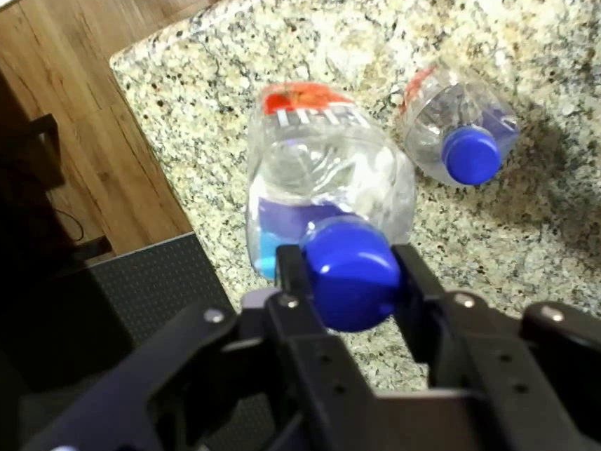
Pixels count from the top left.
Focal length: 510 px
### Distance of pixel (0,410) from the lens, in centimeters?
Estimated at 180.6 cm.

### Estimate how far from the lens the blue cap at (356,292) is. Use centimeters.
It's 15.4 cm away.

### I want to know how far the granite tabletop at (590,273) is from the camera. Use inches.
Depth: 20.6 in.

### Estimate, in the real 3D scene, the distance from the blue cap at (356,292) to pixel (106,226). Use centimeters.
Estimated: 152.5 cm.

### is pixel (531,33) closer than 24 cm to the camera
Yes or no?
No

